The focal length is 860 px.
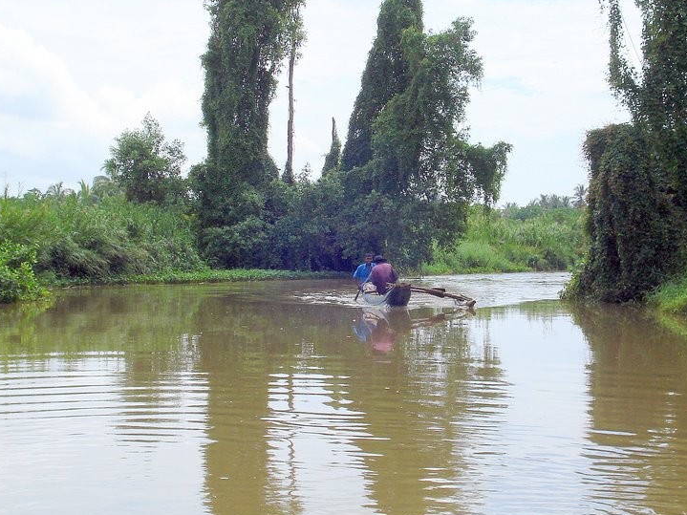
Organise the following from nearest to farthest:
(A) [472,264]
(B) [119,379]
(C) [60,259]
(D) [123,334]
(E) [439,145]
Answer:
(B) [119,379]
(D) [123,334]
(C) [60,259]
(E) [439,145]
(A) [472,264]

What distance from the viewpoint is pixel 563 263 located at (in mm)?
47976

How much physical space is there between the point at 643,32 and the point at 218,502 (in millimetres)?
17518

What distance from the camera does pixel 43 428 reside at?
6034 mm

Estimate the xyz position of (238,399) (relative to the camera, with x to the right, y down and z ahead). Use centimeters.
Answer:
(-88, 119, 715)

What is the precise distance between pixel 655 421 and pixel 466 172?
91.0 ft

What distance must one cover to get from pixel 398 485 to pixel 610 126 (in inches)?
643

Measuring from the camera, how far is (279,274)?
34.7m

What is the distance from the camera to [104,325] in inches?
544

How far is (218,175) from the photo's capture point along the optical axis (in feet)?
119

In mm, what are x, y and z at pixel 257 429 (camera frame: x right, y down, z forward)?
(-608, 1216, 6062)

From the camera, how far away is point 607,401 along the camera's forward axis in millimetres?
7164

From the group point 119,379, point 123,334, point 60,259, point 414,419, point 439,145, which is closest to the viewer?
point 414,419

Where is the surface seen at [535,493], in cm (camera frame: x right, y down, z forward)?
(102, 125, 457)

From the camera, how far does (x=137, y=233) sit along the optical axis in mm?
31629

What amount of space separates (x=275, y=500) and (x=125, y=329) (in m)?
9.27

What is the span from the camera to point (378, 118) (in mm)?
34090

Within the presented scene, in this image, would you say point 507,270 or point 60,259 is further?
point 507,270

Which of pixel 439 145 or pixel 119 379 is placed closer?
pixel 119 379

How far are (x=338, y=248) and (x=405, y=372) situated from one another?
1141 inches

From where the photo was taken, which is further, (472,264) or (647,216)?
(472,264)

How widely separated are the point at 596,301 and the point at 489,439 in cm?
1422

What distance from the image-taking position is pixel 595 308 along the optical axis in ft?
59.3
